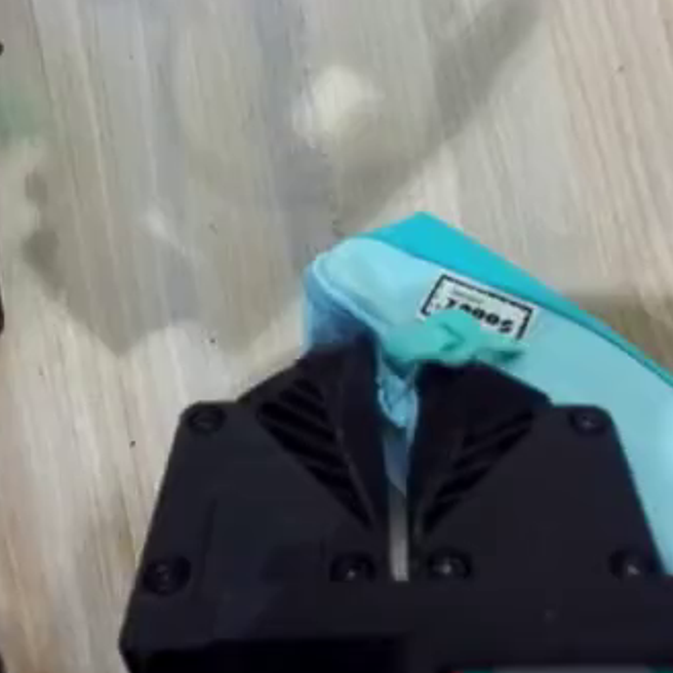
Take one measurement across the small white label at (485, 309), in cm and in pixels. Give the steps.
Actual size ≈ 2.9 cm
Opposite edges: (428, 293), (527, 321)
Size in the image = √((527 - 428)² + (321 - 293)²) = 103 px
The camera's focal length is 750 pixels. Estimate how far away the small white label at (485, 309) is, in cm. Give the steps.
Distance = focal length × actual size / size in the image = 750 × 2.9 / 103 = 21.1 cm
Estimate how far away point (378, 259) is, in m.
0.22
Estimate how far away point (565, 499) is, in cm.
14.1
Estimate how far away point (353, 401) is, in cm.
17.2
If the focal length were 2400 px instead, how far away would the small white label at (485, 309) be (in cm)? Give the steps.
Distance = focal length × actual size / size in the image = 2400 × 2.9 / 103 = 67.6 cm
